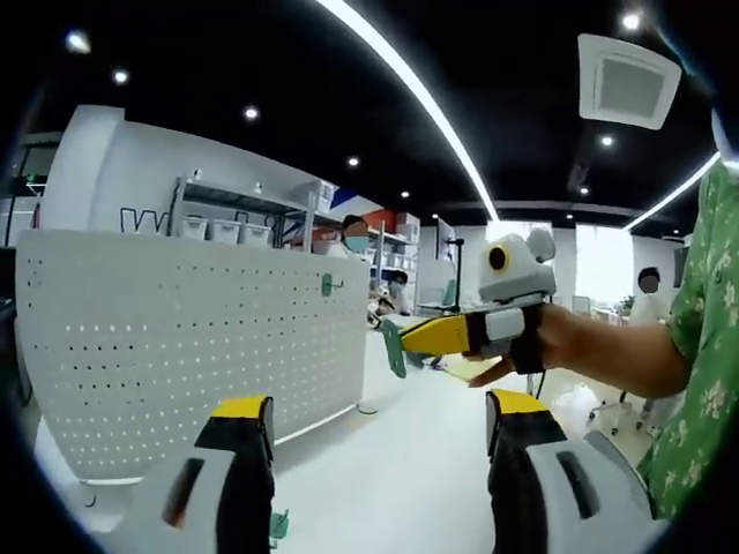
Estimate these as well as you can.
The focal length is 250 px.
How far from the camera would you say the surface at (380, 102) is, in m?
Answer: about 2.10 m
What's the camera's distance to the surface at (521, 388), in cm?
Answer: about 66 cm
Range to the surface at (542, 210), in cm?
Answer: about 433 cm
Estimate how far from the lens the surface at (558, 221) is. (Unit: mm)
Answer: about 4437 mm
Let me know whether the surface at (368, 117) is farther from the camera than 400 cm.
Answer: no
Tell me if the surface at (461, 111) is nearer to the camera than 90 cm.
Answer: no
